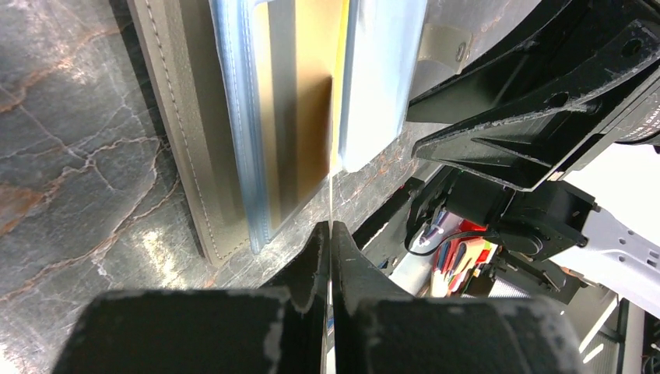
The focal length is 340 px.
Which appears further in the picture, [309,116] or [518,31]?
[518,31]

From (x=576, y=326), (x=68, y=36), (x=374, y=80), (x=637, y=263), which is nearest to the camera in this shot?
(x=68, y=36)

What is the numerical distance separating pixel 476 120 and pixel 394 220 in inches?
6.35

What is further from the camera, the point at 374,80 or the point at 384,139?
the point at 384,139

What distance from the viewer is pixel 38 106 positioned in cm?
7.3

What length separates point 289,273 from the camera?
0.296 feet

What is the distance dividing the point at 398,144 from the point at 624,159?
1.732 ft

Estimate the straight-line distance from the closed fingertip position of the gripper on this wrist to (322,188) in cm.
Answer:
4.3

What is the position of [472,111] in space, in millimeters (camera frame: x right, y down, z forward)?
(95, -54, 235)

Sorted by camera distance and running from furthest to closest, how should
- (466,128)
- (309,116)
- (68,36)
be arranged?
(466,128)
(309,116)
(68,36)

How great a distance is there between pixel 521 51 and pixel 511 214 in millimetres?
211

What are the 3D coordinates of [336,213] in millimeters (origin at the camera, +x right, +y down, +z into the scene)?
(1, 16, 220)

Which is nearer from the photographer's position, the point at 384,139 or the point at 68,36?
the point at 68,36

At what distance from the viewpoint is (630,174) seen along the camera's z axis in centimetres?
56.0

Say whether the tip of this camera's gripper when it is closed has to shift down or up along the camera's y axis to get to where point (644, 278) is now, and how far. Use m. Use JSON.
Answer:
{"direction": "down", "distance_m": 0.068}

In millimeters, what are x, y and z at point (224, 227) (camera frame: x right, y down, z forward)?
(-45, 15, 136)

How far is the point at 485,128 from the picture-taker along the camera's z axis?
0.610ft

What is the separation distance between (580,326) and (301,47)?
1.14 metres

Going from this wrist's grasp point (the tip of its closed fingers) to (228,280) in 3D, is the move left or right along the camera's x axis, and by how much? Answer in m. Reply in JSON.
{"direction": "left", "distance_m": 0.048}

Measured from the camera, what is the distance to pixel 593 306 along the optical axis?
2.999ft

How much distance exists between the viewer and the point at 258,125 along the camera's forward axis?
11.0 centimetres

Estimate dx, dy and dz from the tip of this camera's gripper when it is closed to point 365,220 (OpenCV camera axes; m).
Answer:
(0.028, 0.010, 0.143)

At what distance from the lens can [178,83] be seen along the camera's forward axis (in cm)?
9.3

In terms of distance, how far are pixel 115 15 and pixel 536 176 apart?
219 mm

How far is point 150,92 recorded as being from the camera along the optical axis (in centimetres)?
9.1

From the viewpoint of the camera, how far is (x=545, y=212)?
13.66 inches

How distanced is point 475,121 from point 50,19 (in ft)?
0.60
